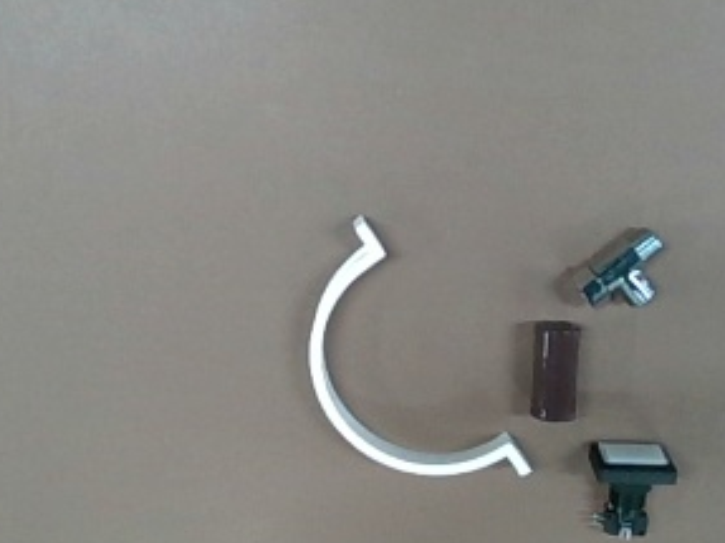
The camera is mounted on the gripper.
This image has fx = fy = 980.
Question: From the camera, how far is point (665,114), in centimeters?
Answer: It's 62 centimeters away.

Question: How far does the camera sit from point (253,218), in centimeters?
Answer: Around 64 centimeters.

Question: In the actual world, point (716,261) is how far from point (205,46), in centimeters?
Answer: Somewhere around 35 centimeters.

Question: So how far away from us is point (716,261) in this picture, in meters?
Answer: It's 0.64 meters away.

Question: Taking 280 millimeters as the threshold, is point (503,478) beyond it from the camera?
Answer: yes

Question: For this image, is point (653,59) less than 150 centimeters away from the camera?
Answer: yes

